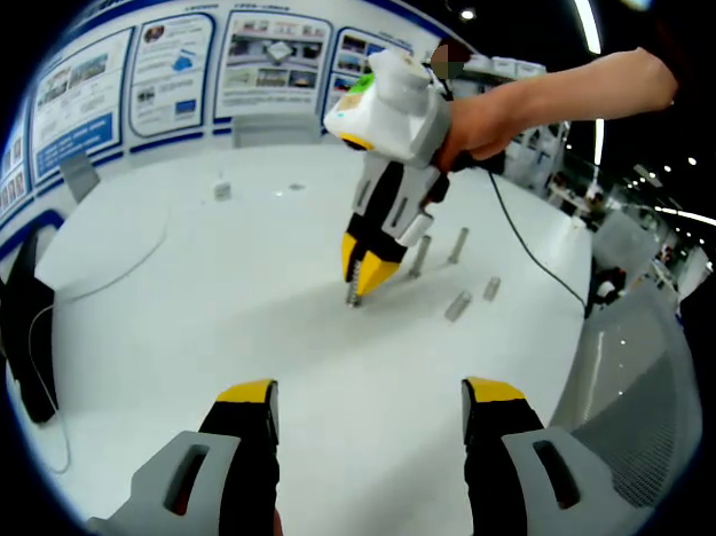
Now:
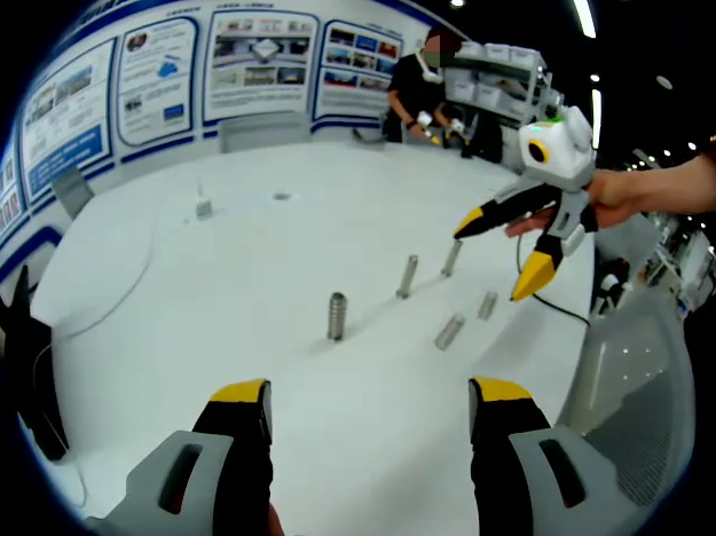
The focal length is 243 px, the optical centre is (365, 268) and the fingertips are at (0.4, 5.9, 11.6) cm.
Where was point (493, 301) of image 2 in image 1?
[496, 286]
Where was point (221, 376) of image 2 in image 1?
[225, 350]
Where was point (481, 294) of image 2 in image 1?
[486, 278]
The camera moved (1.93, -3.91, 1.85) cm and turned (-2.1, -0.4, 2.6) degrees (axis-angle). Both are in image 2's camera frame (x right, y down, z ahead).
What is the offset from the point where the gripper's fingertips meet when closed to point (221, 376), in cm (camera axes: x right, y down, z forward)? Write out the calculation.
Same point in image 1: (225, 350)
Lens distortion: too large to triangulate
Depth by eye ≈ 18.0 cm
Right of the camera ≈ -13.3 cm
Down from the camera ≈ 9.9 cm
From the fingertips = (right, down, depth) - fingertips = (-13.3, 9.9, 18.0) - (0.4, 5.9, 11.6) = (-13.7, 4.0, 6.4) cm
Between the fingers? no
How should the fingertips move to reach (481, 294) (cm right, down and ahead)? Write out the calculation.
Same point in image 1: (486, 278)
Lens distortion: too large to triangulate
Depth by eye ≈ 31.9 cm
Right of the camera ≈ 16.6 cm
Down from the camera ≈ 3.7 cm
From the fingertips = (right, down, depth) - fingertips = (16.6, 3.7, 31.9) - (0.4, 5.9, 11.6) = (16.2, -2.2, 20.3) cm
Between the fingers? no
